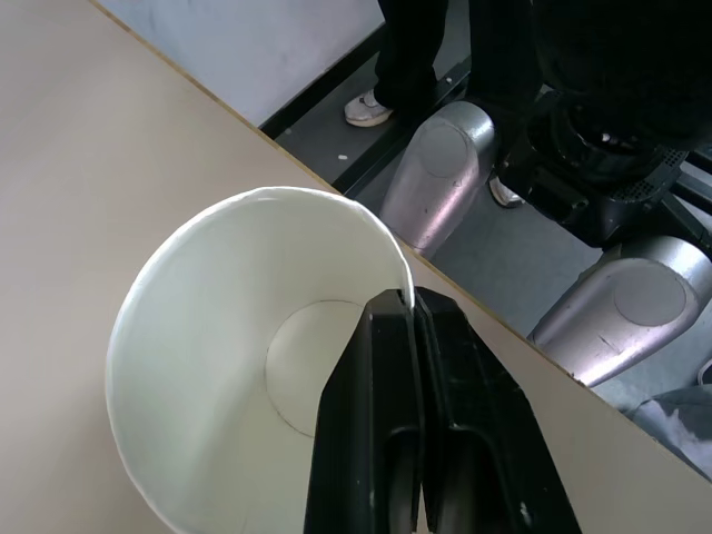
Pixel column 465, row 114 is at a depth of 38 centimeters.
The cup at column 221, row 368 is at a depth of 13 centimeters.
Pixel column 536, row 426 is at a depth of 6 centimeters.
